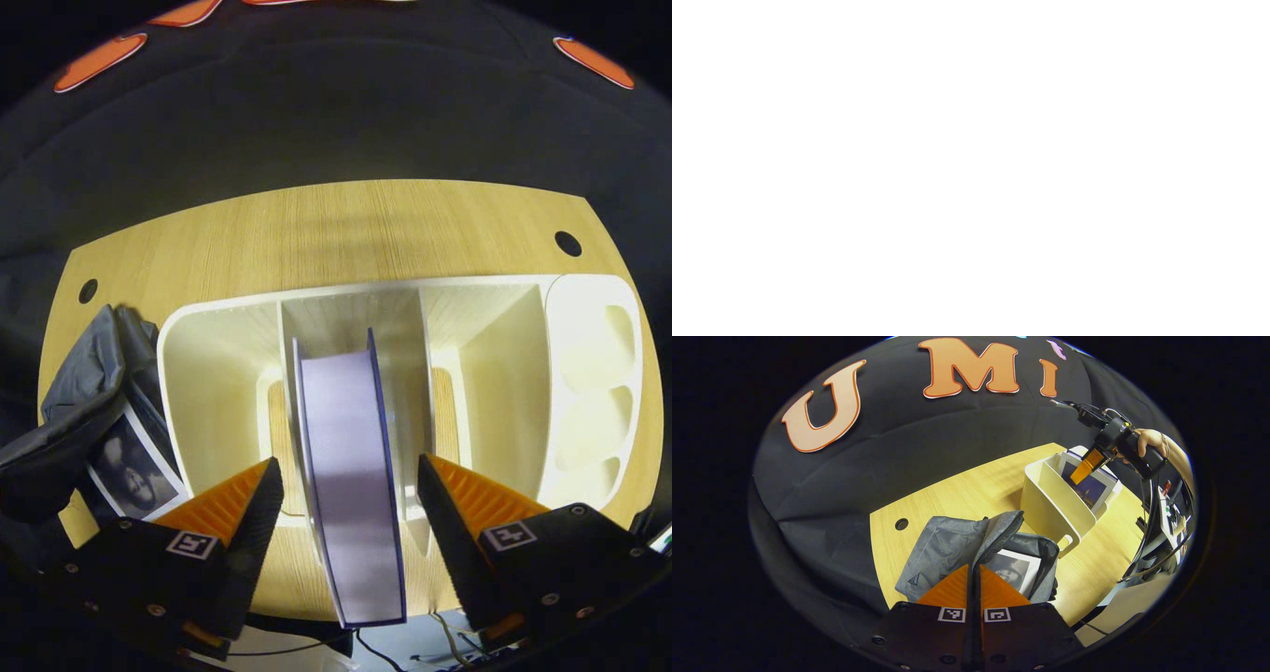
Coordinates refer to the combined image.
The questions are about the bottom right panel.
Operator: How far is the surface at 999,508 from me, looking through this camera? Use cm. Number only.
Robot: 51.8
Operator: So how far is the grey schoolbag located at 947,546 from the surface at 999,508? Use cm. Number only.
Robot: 23.5
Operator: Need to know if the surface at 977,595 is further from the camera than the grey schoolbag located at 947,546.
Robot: no
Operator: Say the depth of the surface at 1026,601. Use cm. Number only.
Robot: 7.5
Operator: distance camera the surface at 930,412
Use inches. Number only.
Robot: 14.1
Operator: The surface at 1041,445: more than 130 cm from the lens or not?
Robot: no
